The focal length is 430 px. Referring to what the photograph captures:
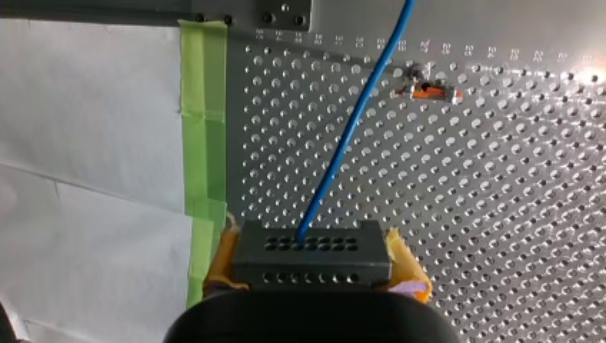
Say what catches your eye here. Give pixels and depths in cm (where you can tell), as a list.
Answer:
- orange-tipped clip [429,92]: 26.5 cm
- blue cable [350,135]

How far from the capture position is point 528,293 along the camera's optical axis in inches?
17.97

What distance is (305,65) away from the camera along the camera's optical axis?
0.43 metres

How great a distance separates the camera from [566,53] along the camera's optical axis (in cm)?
38.1

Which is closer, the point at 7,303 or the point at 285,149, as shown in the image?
the point at 285,149

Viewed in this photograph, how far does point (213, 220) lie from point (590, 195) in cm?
39.3

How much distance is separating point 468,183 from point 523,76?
11.1 cm

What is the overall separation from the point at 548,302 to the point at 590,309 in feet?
0.14

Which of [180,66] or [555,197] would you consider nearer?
[555,197]

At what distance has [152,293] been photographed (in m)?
0.56

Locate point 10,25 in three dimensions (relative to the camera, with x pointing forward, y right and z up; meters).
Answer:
(0.489, -0.335, 0.181)

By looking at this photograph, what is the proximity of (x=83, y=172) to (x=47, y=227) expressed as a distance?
0.11 metres

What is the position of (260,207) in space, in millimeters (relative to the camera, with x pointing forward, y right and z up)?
(488, -50, -28)

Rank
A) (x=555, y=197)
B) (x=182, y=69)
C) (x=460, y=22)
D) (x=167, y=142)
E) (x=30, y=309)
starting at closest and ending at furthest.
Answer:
(x=460, y=22), (x=555, y=197), (x=182, y=69), (x=167, y=142), (x=30, y=309)

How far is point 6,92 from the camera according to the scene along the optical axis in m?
0.52

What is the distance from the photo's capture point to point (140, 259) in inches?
21.70

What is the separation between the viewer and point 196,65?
0.45 m

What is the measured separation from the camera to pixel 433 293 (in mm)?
483
